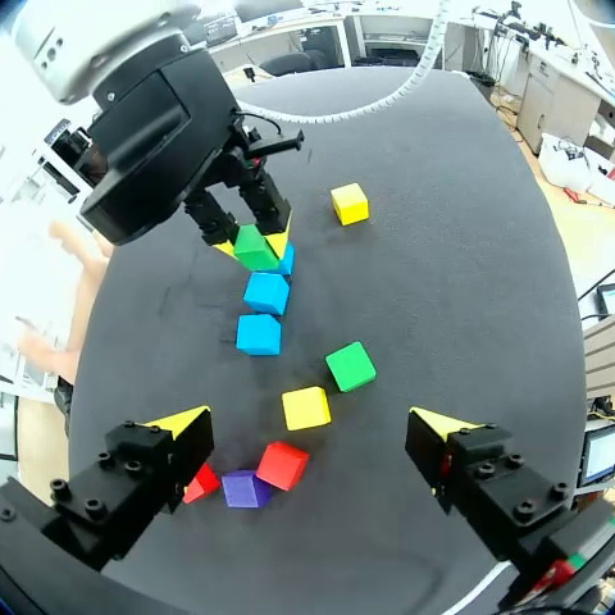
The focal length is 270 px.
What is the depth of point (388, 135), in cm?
32.5
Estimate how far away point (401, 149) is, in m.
0.309
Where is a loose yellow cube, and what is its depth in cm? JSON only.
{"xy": [305, 408], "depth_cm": 19.7}
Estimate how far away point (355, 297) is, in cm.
25.0
